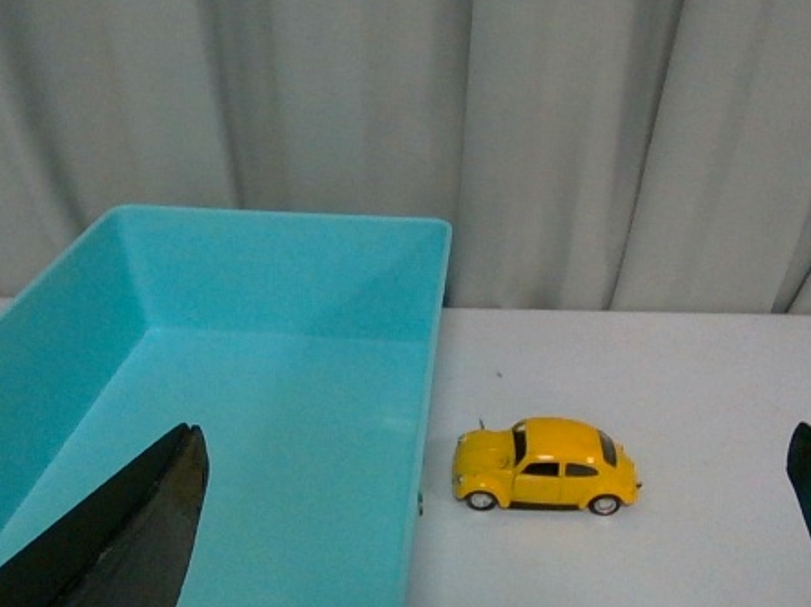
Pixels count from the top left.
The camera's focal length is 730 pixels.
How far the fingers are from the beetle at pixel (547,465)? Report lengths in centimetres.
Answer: 31.3 centimetres
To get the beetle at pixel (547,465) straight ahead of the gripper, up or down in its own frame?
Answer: down
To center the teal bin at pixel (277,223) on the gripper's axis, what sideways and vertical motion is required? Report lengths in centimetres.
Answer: left: 10.7 centimetres, down: 14.8 centimetres
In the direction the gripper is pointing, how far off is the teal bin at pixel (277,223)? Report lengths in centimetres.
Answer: 37.3 centimetres
